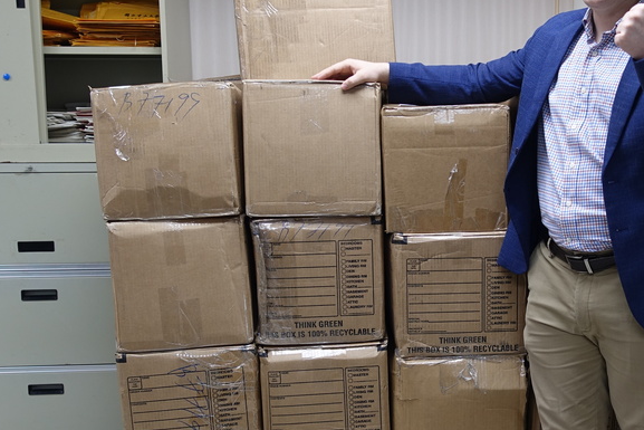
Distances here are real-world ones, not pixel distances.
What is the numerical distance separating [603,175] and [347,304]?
0.69 meters

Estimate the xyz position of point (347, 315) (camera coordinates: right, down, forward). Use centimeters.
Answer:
(6, 24, 199)

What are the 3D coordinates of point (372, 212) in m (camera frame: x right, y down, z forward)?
(0.12, 0.00, 1.95)

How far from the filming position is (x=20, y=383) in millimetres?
2774

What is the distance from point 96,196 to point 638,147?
1.75 meters

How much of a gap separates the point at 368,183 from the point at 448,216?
20 centimetres

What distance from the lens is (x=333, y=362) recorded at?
1.99 m

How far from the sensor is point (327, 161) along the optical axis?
6.38ft

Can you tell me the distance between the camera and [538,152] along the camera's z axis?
182 centimetres

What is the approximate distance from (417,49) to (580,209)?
1.53 m

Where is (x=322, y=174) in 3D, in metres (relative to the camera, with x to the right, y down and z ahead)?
(0.00, -0.09, 1.95)

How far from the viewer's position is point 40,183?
107 inches

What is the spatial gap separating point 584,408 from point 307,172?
820 millimetres

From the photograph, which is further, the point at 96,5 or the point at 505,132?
the point at 96,5

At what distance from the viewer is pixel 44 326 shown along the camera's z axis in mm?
2765

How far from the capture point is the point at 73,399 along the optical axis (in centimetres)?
278

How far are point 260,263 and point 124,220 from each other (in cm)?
32

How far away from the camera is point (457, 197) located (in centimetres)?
193

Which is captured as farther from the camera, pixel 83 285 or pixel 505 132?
pixel 83 285

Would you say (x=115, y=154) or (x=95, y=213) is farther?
(x=95, y=213)

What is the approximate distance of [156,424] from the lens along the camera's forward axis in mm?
2015
